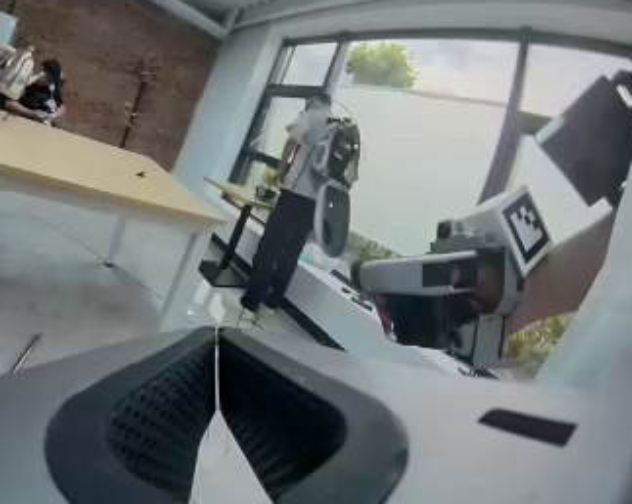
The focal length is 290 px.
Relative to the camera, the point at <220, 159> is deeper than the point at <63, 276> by 6.7 feet.
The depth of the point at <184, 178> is 11.7 feet.
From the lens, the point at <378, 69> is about 7.9 feet away.
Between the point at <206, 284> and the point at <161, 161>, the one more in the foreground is the point at <206, 284>.
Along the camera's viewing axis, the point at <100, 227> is 6.2 feet out.
